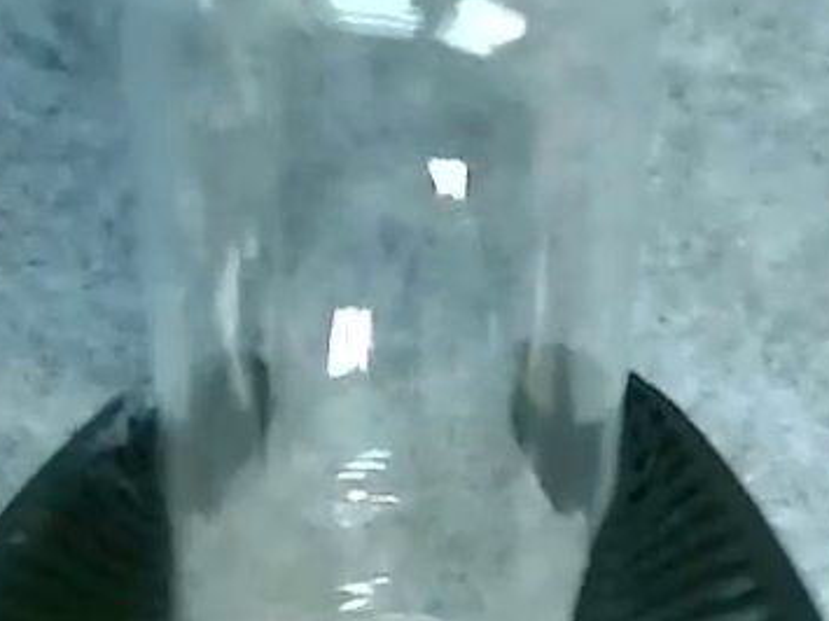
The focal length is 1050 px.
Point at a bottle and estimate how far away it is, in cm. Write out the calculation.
Pixel: (384, 33)
Edge pixels: (141, 175), (643, 175)
Apparent size = 643 - 141 = 502 px
True size ~ 5.1 cm
Depth = focal length * true size / apparent size = 1050 * 5.1 / 502 = 10.7 cm
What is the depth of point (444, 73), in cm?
9.9
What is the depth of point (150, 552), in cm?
9.0
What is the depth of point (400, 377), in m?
0.111
